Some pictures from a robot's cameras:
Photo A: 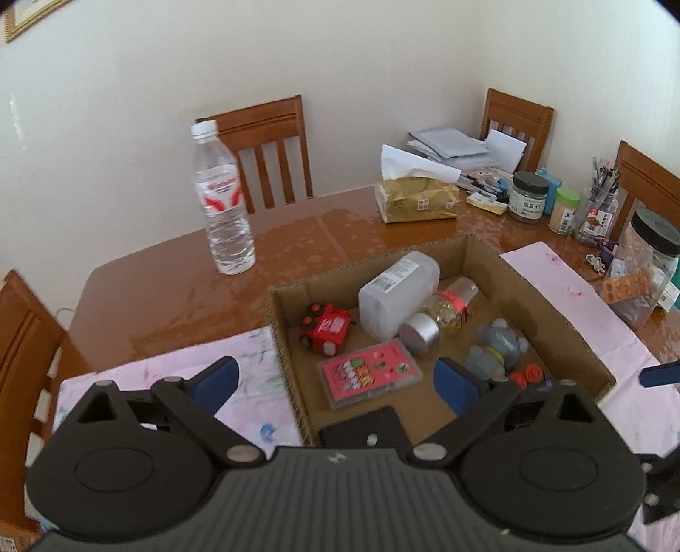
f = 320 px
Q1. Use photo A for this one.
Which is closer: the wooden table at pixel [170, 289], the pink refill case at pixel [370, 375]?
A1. Between the wooden table at pixel [170, 289] and the pink refill case at pixel [370, 375], the one more in the foreground is the pink refill case.

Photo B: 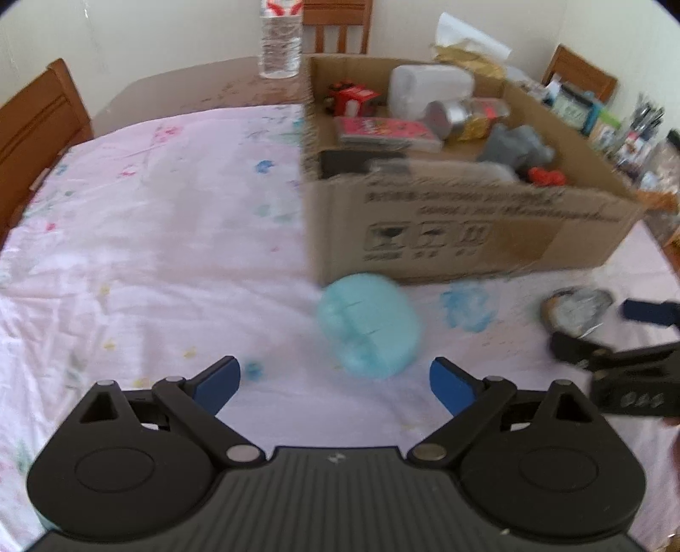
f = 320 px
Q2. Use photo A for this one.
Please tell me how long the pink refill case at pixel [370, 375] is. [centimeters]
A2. Tip to tip, the pink refill case at pixel [370, 375] measures about 8.6 centimetres.

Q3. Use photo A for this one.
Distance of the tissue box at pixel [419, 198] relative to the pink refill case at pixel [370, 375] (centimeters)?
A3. The actual distance between the pink refill case at pixel [370, 375] and the tissue box at pixel [419, 198] is close to 32.4 centimetres.

